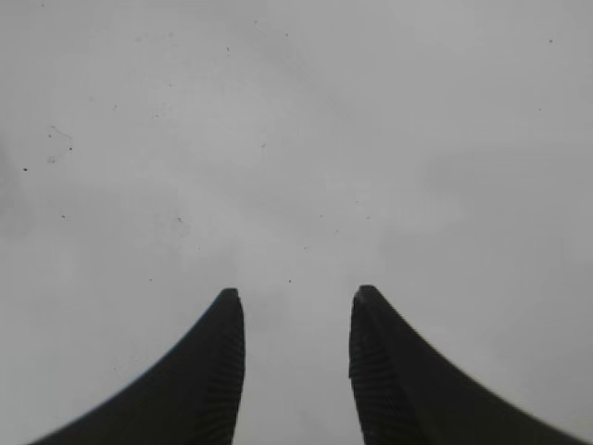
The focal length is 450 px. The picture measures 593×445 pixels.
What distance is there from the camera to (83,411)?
31.9cm

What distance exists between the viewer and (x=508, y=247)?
0.29 metres

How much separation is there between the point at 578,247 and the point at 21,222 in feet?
1.15

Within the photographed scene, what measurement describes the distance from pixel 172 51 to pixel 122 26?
0.099 feet

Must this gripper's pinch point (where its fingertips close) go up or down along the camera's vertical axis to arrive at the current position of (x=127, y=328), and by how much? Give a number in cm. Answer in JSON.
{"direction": "down", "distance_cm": 5.6}

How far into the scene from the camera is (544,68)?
26.4cm

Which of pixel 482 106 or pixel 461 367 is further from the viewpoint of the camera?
pixel 461 367

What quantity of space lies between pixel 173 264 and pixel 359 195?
12.7 centimetres

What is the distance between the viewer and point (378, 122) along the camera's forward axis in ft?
0.89

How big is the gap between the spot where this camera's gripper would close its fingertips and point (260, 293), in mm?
180

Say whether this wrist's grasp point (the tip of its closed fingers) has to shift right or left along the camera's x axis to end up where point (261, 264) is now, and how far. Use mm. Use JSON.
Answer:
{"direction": "left", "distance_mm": 23}

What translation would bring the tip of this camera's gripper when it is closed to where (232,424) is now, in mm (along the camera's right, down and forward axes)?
(-14, 24, -18)

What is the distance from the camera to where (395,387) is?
0.08 meters

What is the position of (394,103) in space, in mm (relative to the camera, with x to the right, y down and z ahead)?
(56, -60, 269)

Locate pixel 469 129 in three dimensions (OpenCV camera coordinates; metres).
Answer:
(0.102, -0.045, 0.272)

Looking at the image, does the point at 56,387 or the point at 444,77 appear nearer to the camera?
the point at 444,77

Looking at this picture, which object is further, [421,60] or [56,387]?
[56,387]

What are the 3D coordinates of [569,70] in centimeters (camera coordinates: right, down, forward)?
(15.6, -7.7, 26.4)

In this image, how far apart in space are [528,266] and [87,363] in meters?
0.30

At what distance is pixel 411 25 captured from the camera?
0.26 m

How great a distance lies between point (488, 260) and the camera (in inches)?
11.49

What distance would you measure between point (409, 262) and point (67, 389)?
0.814ft

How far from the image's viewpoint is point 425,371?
3.09 inches

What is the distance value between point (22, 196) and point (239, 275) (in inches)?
5.57

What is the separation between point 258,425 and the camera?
321mm
